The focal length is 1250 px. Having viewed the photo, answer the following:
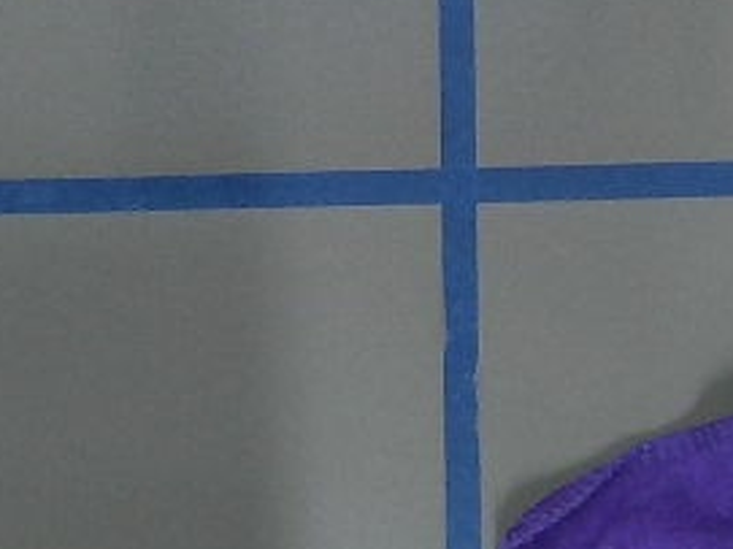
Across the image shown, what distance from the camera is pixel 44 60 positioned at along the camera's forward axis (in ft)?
1.17

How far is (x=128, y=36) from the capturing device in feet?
1.17

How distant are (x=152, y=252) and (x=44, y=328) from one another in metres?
0.04

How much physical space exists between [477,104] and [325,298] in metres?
0.07

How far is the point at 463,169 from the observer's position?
0.35 meters

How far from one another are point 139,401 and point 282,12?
0.387 feet

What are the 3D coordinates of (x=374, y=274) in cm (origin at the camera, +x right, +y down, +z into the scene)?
(0.2, 0.0, 35.3)

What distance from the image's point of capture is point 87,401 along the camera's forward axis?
356mm

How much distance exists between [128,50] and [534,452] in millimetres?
162

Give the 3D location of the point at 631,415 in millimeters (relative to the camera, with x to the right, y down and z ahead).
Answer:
(74, 39, 353)

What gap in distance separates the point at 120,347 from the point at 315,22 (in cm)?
10.8

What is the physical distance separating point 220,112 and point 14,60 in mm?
61

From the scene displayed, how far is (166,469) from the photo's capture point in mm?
355

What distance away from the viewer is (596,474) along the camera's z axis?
0.35 meters

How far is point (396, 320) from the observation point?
1.158 feet

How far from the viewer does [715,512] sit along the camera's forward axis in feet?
1.12

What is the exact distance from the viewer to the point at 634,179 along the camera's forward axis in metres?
0.35

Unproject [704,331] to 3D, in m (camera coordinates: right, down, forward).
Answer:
(0.094, 0.016, 0.352)
